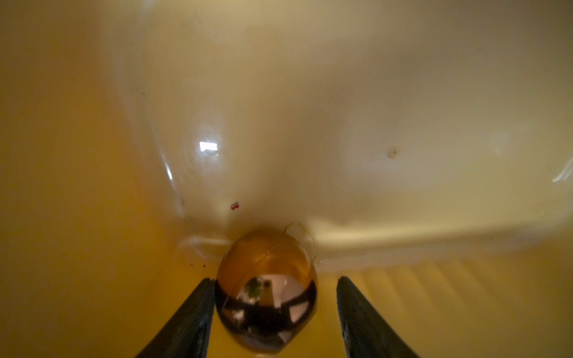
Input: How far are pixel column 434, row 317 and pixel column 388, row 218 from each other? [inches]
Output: 2.0 inches.
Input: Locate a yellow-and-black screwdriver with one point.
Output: Not in frame.
